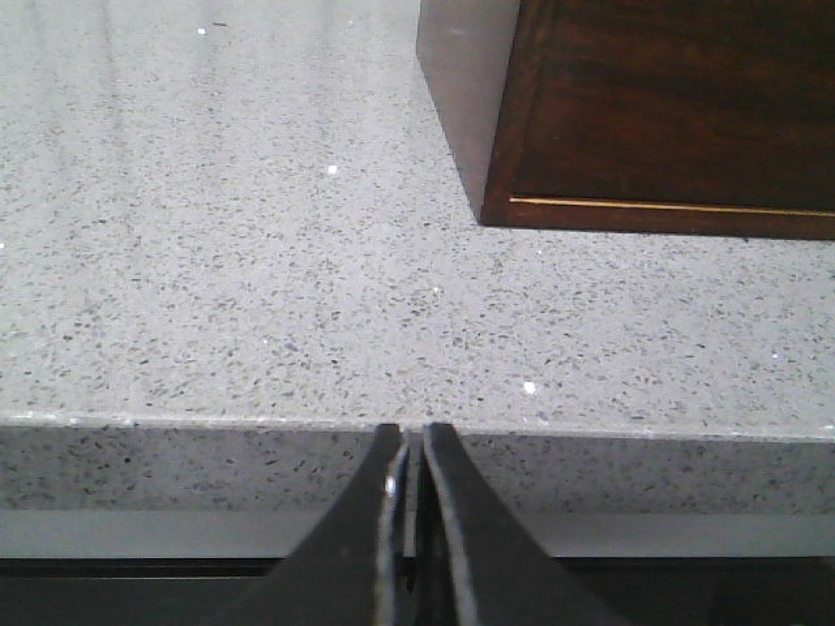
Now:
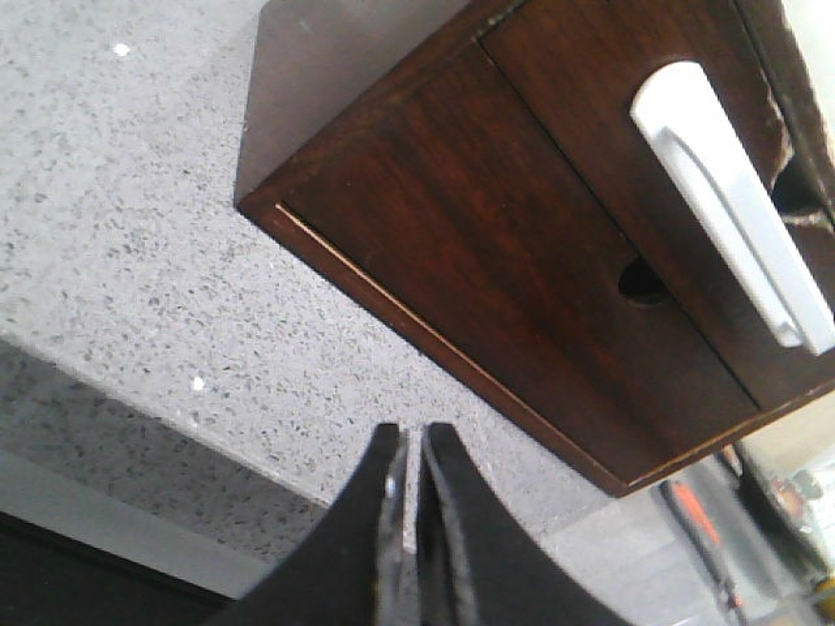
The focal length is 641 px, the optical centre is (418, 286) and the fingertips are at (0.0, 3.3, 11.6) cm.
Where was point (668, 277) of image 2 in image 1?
out of view
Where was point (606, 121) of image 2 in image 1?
out of view
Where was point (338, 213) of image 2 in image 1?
[566, 168]
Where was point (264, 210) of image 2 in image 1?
[504, 211]
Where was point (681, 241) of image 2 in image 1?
out of view
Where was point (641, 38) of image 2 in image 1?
out of view
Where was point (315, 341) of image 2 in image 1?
[619, 292]
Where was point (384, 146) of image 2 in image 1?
[564, 82]
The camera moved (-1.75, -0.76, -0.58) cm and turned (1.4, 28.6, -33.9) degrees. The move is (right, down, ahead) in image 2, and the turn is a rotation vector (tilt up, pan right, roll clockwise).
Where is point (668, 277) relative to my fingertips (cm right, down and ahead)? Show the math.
Same point in image 1: out of view, so can't triangulate
Depth by eye ≈ 31.5 cm
Right of the camera = (x - centre x) · depth / focal length = (668 - 418) · 31.5 / 641 = 12.3 cm
Down from the camera = (y - centre y) · depth / focal length = (277 - 286) · 31.5 / 641 = -0.4 cm
From the fingertips = (right, down, depth) - fingertips = (12.3, -0.4, 31.5) - (0.0, 3.3, 11.6) = (12.3, -3.7, 19.9) cm
Between the fingers? no
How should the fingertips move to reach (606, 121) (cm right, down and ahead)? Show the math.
Same point in image 1: out of view, so can't triangulate
Depth by eye ≈ 25.9 cm
Right of the camera = (x - centre x) · depth / focal length = (606 - 418) · 25.9 / 641 = 7.6 cm
Down from the camera = (y - centre y) · depth / focal length = (121 - 286) · 25.9 / 641 = -6.7 cm
From the fingertips = (right, down, depth) - fingertips = (7.6, -6.7, 25.9) - (0.0, 3.3, 11.6) = (7.6, -10.0, 14.3) cm
Between the fingers? no
